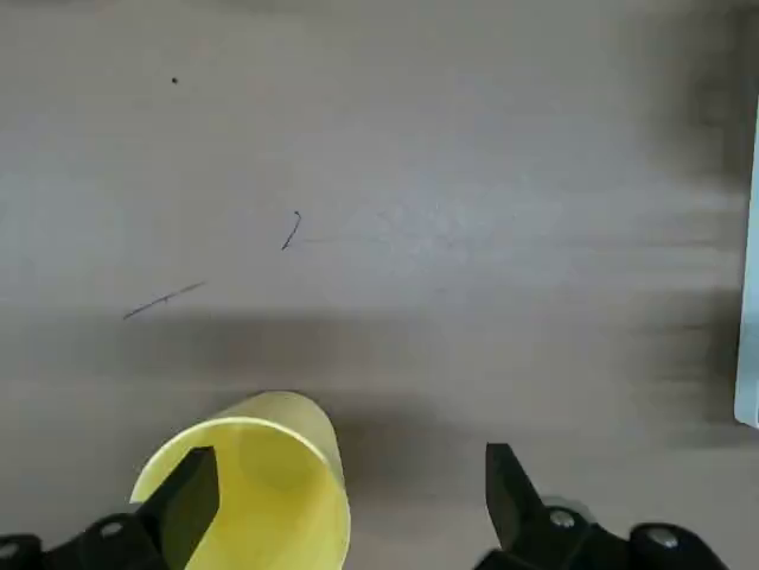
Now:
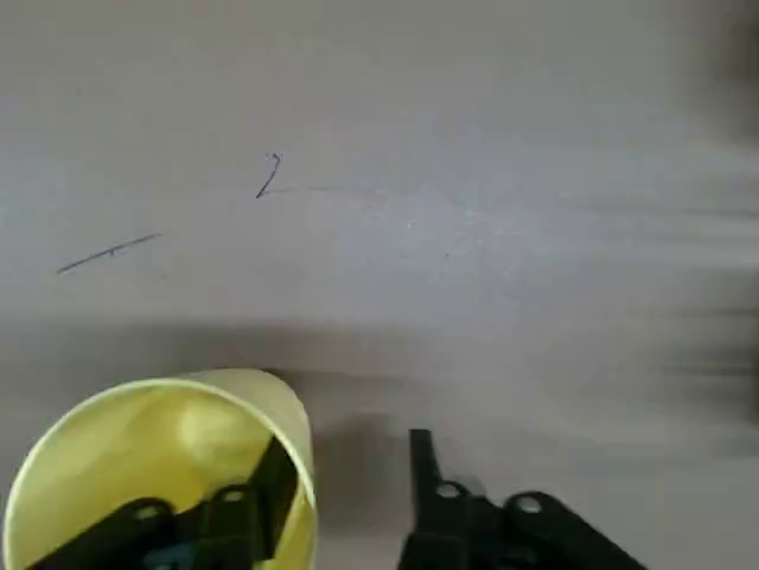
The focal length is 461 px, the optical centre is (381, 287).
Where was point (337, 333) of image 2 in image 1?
[355, 358]
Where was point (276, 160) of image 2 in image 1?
[298, 217]
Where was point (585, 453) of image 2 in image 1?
[567, 448]
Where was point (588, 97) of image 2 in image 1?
[562, 147]
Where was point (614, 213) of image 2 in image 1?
[587, 245]
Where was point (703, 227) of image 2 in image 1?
[665, 253]
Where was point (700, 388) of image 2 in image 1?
[665, 391]
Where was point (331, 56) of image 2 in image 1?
[339, 124]
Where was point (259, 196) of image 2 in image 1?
[284, 248]
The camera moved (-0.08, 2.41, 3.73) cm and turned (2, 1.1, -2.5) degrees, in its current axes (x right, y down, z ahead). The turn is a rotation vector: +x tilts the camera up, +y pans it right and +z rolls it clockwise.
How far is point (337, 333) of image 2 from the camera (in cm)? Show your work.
Same point in image 1: (355, 358)
Lens distortion: small
Without the rotation = (355, 358) rotated by (-2, -1.1, 2.5) degrees = (342, 373)
Shift in y = 373 - 333 = 40 px
Pixels from centre = 373 - 287 = 86 px
Depth = (focal length · move down - pixels from centre · move ahead) / shift = (461 · 2.41 - 86 · 3.73) / 40 = (1111.01 - 320.78) / 40 = 790.23 / 40 = 19.8 cm
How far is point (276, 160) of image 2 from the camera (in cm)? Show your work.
Same point in image 1: (298, 217)
Lens distortion: small
Without the rotation = (298, 217) rotated by (-2, -1.1, 2.5) degrees = (292, 229)
Shift in y = 229 - 160 = 69 px
Pixels from centre = 229 - 287 = -58 px
Depth = (focal length · move down - pixels from centre · move ahead) / shift = (461 · 2.41 - (-58) · 3.73) / 69 = (1111.01 - (-216.34)) / 69 = 1327.35 / 69 = 19.2 cm
